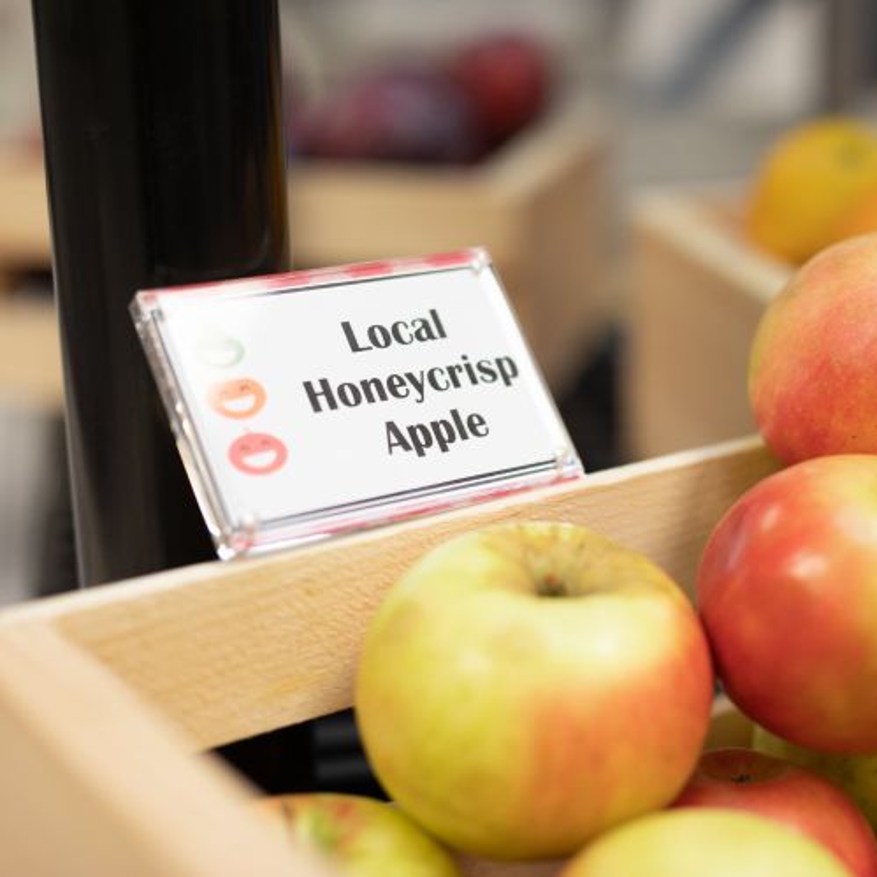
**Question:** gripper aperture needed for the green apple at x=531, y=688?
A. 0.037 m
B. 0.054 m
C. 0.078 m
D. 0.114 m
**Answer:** C

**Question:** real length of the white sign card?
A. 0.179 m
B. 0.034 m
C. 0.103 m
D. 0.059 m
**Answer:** C

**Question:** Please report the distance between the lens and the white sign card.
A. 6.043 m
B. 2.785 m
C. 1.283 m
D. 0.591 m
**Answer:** D

